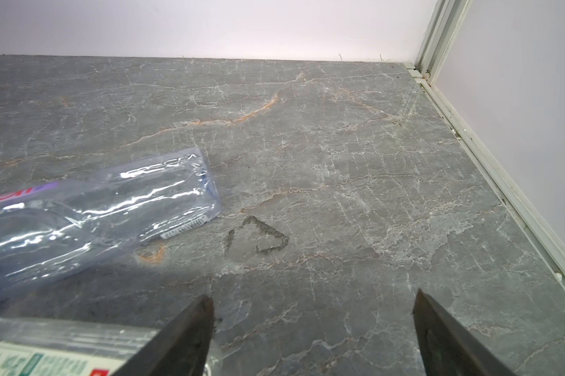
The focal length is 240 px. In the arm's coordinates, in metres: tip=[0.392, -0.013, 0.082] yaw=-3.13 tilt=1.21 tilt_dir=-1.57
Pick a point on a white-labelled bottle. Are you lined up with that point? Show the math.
White-labelled bottle: at (47, 365)
Spot straight below the gripper: (306, 343)
Gap right in the picture: about -0.096 m
Gap up in the picture: about -0.016 m
Picture right, in the arm's axes = (cos(yaw), sin(yaw)) = (cos(-3.13), sin(-3.13)) = (-1.000, -0.012)
Picture up, in the arm's axes = (-sin(yaw), cos(yaw)) = (0.012, -1.000)
Move = gap right * picture right + gap up * picture up = -0.096 * (-1.000, -0.012) + (-0.016) * (0.012, -1.000) = (0.096, 0.017) m
Target = tip + move = (0.392, -0.013) + (0.096, 0.017) = (0.488, 0.004) m
Length of the move = sqrt(0.096^2 + 0.017^2) = 0.097 m
Lined up (within 0.02 m)? 0.097 >= 0.02, so no
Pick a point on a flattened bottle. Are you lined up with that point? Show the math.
Flattened bottle: at (95, 212)
Spot straight below the gripper: (306, 343)
Gap right in the picture: about -0.130 m
Gap up in the picture: about 0.055 m
Picture right, in the arm's axes = (cos(yaw), sin(yaw)) = (cos(-3.13), sin(-3.13)) = (-1.000, -0.012)
Picture up, in the arm's axes = (-sin(yaw), cos(yaw)) = (0.012, -1.000)
Move = gap right * picture right + gap up * picture up = -0.130 * (-1.000, -0.012) + 0.055 * (0.012, -1.000) = (0.131, -0.053) m
Target = tip + move = (0.392, -0.013) + (0.131, -0.053) = (0.523, -0.066) m
Length of the move = sqrt(0.131^2 + (-0.053)^2) = 0.141 m
Lined up (within 0.02 m)? 0.141 >= 0.02, so no
